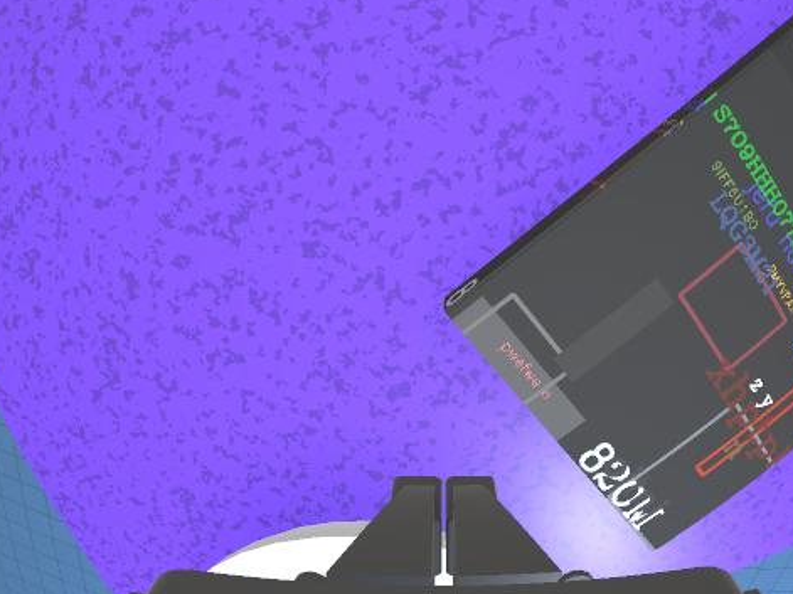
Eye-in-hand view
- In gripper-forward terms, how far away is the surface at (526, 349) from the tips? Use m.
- The surface at (526, 349) is 0.076 metres ahead.
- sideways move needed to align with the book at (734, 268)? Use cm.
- It's 9.8 centimetres to the right.
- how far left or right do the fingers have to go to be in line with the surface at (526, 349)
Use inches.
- Something like 1.1 inches to the right.
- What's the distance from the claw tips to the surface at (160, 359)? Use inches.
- The fingertips are 5.7 inches from the surface at (160, 359).
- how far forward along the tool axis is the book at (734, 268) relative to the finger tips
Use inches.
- Looks like 2.9 inches.
